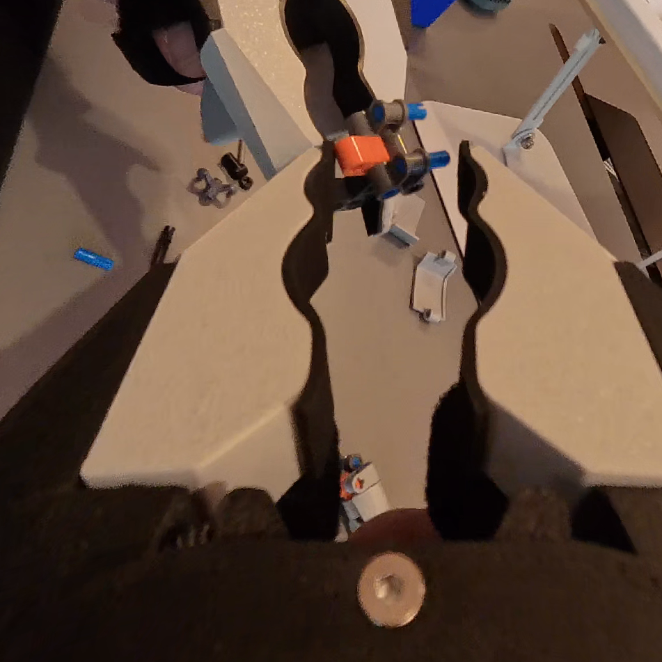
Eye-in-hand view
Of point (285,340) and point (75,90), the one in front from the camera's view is point (285,340).
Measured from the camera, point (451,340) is 35 centimeters away.
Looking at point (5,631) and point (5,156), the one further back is point (5,156).
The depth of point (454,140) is 43 centimeters.
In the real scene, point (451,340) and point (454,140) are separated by 18 centimeters, point to point.
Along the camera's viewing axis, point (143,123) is 31 centimeters out.
